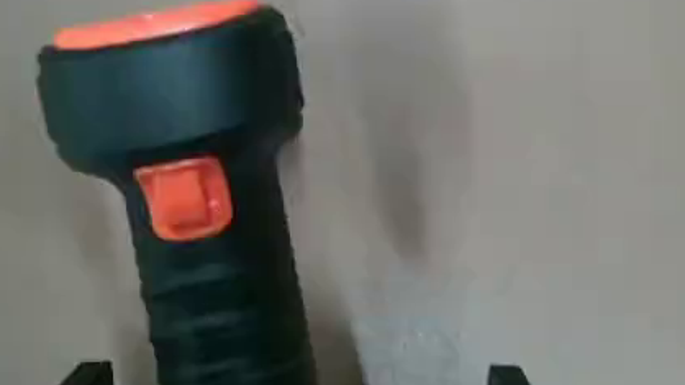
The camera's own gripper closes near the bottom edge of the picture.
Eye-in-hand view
I need to move sideways to line up with the scanner @ (204, 256), and the move is 1.6 centimeters left.
The gripper-frame vertical offset from the gripper line to the scanner @ (204, 256) comes out to 3.9 centimeters up.
